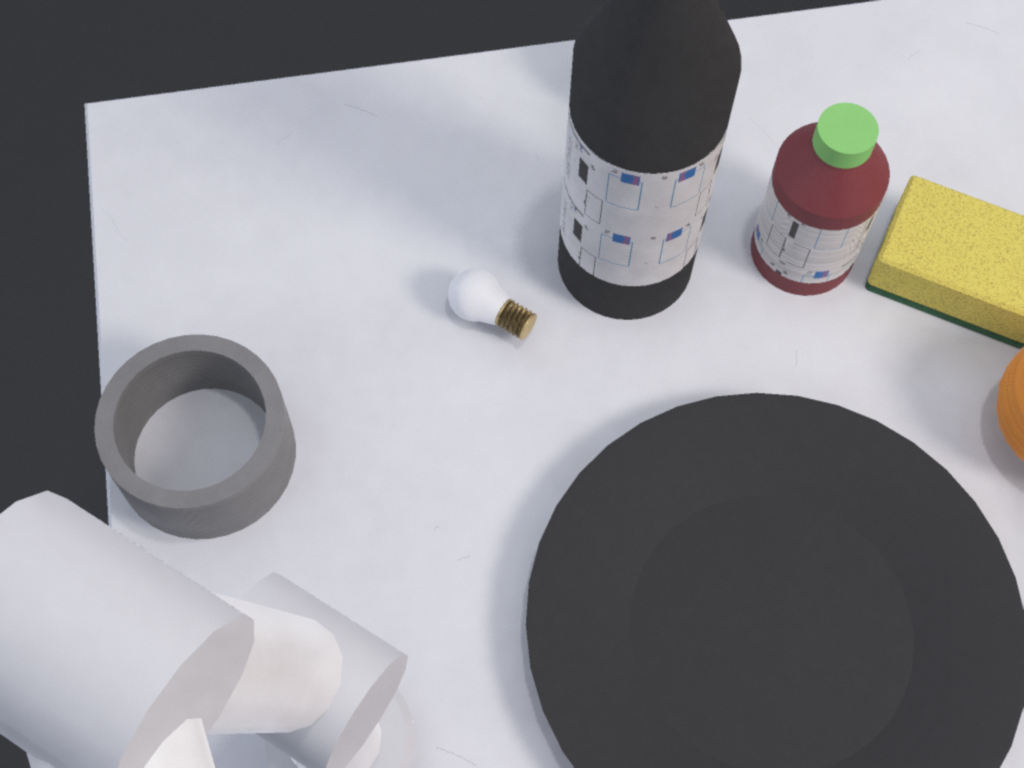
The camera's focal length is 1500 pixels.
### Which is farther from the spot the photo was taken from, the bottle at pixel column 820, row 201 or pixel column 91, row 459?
The more distant is pixel column 91, row 459.

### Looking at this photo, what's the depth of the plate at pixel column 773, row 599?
Approximately 757 mm.

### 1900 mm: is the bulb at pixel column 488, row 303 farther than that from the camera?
No.

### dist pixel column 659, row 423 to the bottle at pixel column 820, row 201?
About 140 mm.

